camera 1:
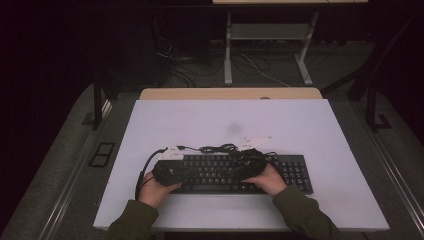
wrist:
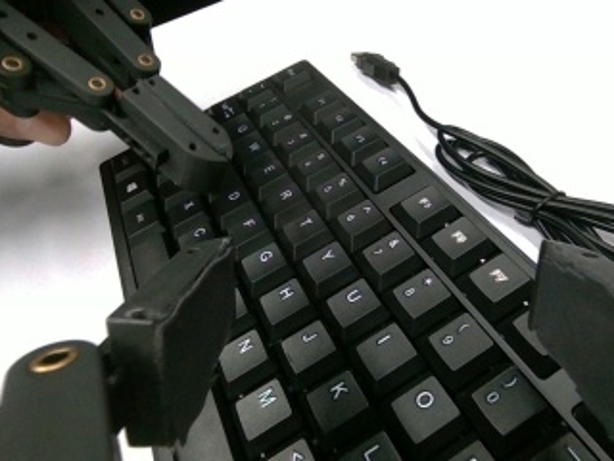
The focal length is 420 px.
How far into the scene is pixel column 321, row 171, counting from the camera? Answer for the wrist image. 17.4 cm
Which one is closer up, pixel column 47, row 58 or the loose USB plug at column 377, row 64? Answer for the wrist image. pixel column 47, row 58
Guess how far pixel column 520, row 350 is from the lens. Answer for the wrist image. 11.0 cm
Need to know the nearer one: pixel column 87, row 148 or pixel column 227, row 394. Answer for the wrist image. pixel column 227, row 394
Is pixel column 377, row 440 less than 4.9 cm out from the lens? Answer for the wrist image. no
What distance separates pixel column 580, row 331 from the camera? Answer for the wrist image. 7.4 cm
